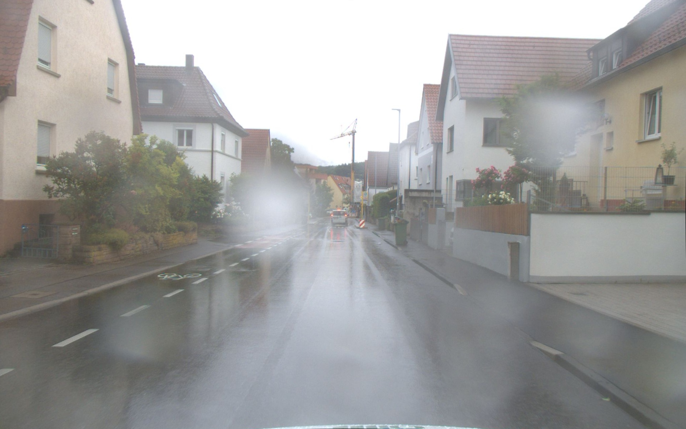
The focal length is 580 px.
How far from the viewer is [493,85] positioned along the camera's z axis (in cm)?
2850

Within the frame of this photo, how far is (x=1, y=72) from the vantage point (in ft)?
48.5

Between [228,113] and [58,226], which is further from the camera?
[228,113]

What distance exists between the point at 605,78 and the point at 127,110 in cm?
1764

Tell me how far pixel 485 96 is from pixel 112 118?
16870 millimetres

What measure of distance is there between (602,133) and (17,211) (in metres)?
18.0

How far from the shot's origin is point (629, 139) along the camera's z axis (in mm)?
17366

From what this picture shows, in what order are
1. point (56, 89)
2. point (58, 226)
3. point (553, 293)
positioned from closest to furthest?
point (553, 293) < point (58, 226) < point (56, 89)

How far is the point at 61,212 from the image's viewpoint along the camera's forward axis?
17.7 m

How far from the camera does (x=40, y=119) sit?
16553mm

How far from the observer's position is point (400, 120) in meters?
40.4

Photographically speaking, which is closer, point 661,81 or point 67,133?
point 661,81

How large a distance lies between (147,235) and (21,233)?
14.4 ft

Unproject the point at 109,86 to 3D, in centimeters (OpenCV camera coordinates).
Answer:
(-895, -443, 2159)

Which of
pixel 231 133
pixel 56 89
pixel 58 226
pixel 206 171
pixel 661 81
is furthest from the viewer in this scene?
pixel 231 133

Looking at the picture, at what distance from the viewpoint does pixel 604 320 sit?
26.4 feet

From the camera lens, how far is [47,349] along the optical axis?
1715 cm

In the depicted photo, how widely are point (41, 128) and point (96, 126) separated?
11.5 feet

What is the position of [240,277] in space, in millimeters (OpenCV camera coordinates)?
(-7830, 4606, 41632)

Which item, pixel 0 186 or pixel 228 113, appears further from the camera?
pixel 228 113

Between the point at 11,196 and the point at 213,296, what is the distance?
23871 mm

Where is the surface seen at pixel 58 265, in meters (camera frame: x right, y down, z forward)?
(-7.37, 1.31, 14.64)

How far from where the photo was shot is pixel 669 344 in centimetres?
640
